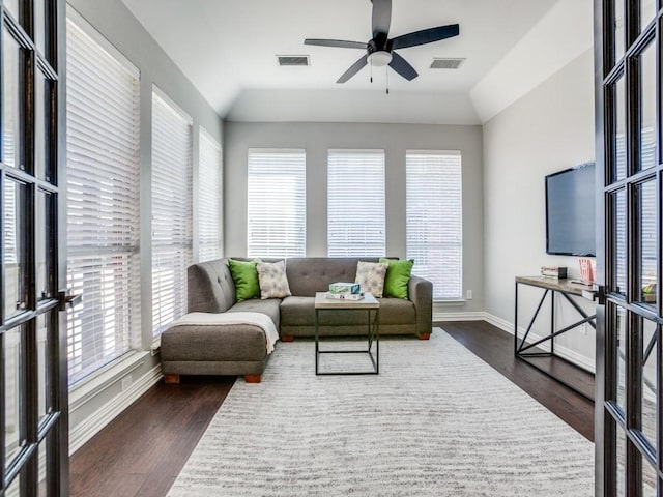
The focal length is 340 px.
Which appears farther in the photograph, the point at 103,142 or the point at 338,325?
the point at 338,325

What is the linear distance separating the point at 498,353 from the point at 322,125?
3.57 m

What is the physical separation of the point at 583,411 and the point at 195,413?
2572 mm

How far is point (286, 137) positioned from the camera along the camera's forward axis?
4.80 metres

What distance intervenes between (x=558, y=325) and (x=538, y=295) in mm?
405

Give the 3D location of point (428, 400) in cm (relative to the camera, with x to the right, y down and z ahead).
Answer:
(68, 107, 242)

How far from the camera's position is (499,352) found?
11.4 feet

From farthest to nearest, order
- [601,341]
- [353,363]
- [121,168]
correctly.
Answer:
[353,363]
[121,168]
[601,341]

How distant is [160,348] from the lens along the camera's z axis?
110 inches

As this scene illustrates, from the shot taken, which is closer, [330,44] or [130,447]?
[130,447]

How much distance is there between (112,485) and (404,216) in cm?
415

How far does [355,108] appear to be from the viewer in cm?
463

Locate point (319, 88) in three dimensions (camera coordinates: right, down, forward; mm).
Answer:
(-152, -2046, 4398)

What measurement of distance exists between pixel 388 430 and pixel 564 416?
1.17 meters

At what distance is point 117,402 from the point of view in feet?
7.41

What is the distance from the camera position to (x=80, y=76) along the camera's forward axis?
1.99 meters

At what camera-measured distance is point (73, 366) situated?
1925 millimetres

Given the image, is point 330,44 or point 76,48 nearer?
point 76,48

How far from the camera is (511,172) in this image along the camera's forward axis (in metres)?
4.21

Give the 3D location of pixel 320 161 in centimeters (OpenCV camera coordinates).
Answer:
(-15, -122, 480)

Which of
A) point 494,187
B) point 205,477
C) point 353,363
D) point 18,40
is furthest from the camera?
point 494,187

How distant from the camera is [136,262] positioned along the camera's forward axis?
255cm

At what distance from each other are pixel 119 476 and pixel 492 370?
277 centimetres
